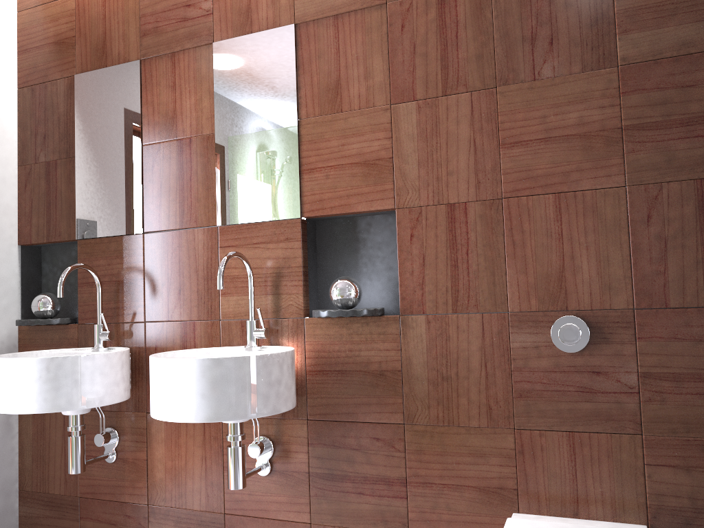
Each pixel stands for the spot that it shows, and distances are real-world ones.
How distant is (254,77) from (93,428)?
1388mm

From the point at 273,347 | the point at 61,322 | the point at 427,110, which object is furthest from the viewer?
the point at 61,322

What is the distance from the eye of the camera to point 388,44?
1.86m

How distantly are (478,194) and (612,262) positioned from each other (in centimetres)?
40

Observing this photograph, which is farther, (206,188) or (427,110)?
(206,188)

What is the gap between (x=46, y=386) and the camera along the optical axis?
5.98ft

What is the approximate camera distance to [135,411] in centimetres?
216

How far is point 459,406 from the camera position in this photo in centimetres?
173

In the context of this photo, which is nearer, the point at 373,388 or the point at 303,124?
the point at 373,388

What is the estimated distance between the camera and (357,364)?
185 cm

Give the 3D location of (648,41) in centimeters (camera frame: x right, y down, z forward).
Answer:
(76, -57, 157)

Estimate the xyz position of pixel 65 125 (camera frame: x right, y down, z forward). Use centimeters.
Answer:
(-110, -53, 235)

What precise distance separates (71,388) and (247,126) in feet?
3.25

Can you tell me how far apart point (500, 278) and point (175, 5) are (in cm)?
149

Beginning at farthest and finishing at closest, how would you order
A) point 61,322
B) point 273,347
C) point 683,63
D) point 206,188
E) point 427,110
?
point 61,322
point 206,188
point 273,347
point 427,110
point 683,63

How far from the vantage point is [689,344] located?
1506mm

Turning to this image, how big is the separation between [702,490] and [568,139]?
0.94 metres

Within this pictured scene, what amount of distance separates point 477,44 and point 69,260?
1781 millimetres

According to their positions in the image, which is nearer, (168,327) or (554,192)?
(554,192)

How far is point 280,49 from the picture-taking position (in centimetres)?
200

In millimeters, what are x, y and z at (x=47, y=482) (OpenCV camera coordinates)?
(-1155, 829, 2309)

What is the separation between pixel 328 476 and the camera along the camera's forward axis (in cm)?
187

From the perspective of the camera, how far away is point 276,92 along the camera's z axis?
199 cm
